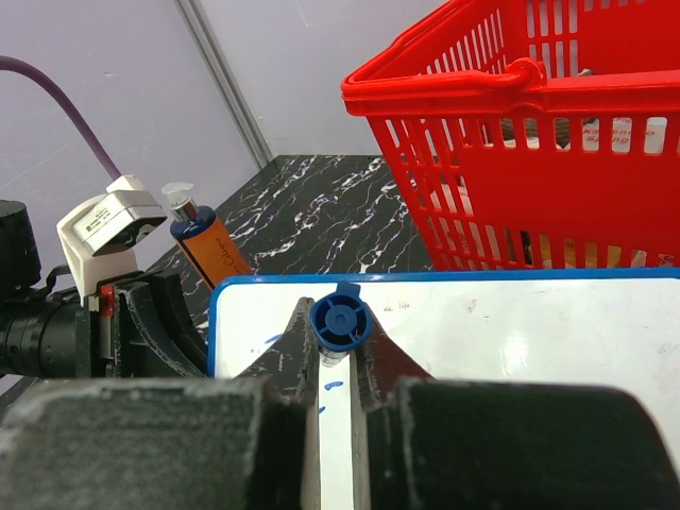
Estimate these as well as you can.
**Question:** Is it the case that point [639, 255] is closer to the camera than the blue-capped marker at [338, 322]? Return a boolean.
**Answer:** false

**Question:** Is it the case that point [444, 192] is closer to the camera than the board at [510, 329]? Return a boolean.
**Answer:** false

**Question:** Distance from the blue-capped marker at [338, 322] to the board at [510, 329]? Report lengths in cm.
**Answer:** 17.3 centimetres

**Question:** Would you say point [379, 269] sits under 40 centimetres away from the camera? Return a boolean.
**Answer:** false

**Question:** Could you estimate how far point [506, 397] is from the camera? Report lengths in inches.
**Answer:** 1.4 inches

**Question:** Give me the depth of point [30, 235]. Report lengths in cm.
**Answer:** 28.3 centimetres

